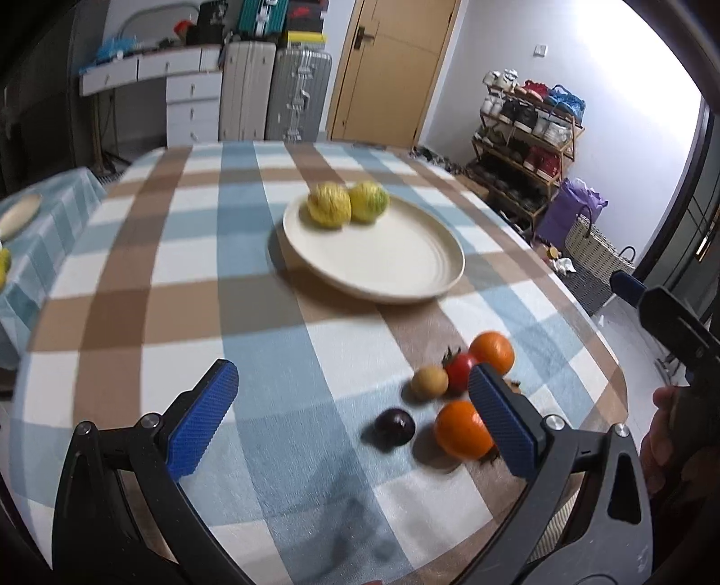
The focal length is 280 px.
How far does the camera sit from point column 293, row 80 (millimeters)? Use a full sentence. In camera coordinates, point column 293, row 80 has a depth of 1313 mm.
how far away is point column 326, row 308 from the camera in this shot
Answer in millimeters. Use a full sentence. Point column 326, row 308 is at a depth of 230 mm.
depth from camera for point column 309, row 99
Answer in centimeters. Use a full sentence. The distance between the lens and point column 309, row 99 is 144.1 cm.
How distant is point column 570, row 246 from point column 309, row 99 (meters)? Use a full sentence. Point column 570, row 246 lies at a distance from point column 309, row 99 of about 1.639 m.
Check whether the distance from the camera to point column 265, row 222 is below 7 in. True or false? False
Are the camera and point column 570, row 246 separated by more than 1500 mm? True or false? False
